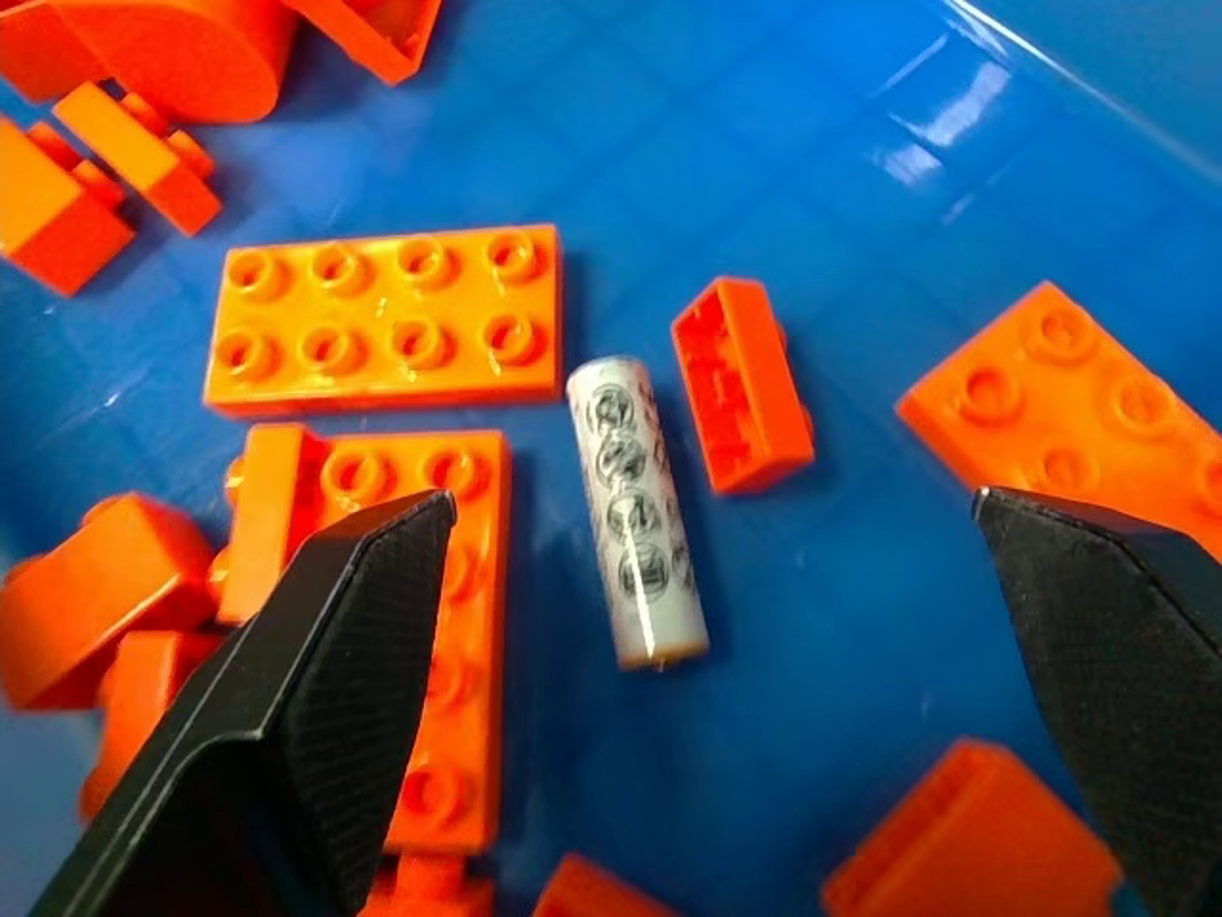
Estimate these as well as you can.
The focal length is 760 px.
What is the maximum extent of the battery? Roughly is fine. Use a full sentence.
Judging from the image, the battery is about 0.05 metres long.
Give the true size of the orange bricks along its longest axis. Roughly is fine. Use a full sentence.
The length of the orange bricks is about 0.06 metres.
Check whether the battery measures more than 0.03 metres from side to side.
No
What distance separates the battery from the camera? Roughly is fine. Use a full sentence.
The depth of the battery is 0.11 metres.
